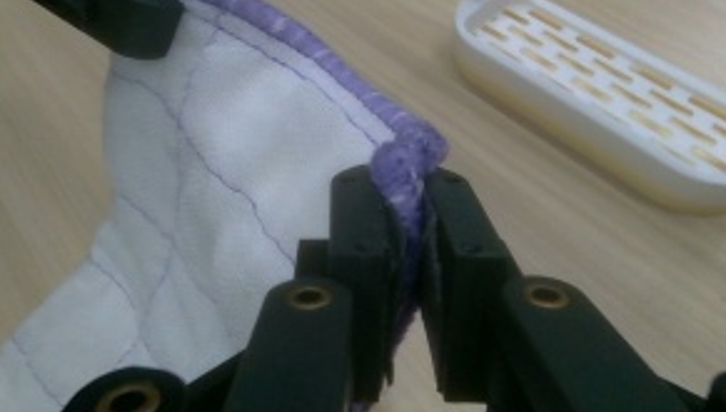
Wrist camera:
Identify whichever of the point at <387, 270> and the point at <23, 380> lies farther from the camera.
The point at <23, 380> sits farther back.
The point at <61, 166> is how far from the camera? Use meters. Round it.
0.28 m.
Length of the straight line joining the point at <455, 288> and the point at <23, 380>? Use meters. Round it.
Around 0.23 m.
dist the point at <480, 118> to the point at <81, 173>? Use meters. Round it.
I get 0.21 m.
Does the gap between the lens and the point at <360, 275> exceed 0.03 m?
yes
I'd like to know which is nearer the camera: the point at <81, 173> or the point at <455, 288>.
It's the point at <455, 288>.
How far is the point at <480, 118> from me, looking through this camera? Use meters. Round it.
About 0.28 m from the camera.
